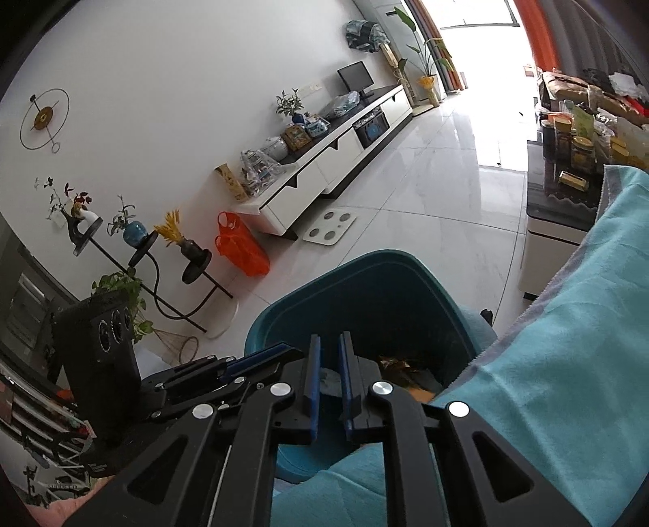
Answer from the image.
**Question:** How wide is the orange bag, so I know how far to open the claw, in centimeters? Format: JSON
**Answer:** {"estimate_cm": 23}

